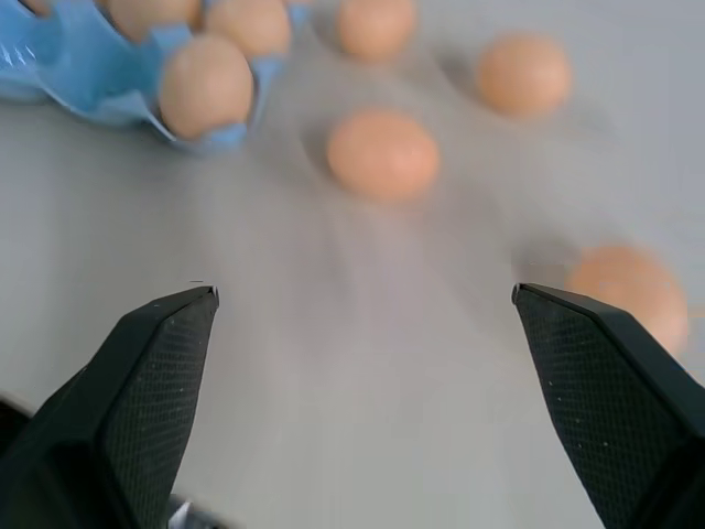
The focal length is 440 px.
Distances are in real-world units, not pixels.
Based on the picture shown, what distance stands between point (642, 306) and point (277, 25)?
0.659 ft

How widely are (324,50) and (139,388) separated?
0.242 meters

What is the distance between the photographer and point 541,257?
0.197 meters

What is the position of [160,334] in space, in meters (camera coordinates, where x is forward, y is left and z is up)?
(0.071, 0.031, -0.012)

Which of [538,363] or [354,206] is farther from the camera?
[354,206]

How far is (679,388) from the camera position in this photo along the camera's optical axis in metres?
0.060

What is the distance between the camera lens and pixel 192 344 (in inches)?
3.44

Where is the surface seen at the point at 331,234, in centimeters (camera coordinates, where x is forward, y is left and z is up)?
(19.9, 0.7, 1.4)

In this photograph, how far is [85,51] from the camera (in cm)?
20.9

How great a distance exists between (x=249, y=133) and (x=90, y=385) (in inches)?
7.14

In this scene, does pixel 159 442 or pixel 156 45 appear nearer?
pixel 159 442

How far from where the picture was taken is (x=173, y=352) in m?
0.076

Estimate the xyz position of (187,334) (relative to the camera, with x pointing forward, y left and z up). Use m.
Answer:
(0.084, 0.031, -0.014)

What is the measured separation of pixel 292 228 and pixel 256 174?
1.41 inches

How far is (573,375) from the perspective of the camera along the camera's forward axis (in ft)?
0.257

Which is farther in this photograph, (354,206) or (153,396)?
(354,206)

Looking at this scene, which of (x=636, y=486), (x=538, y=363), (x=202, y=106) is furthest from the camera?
(x=202, y=106)

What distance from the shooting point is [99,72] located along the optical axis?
0.696 feet

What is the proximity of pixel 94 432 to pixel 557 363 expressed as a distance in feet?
0.259

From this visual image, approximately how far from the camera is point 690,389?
6.0 cm

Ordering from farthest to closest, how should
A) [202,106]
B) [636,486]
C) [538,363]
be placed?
[202,106], [538,363], [636,486]

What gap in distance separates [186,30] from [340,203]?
11.3 cm

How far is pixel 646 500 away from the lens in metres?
0.061
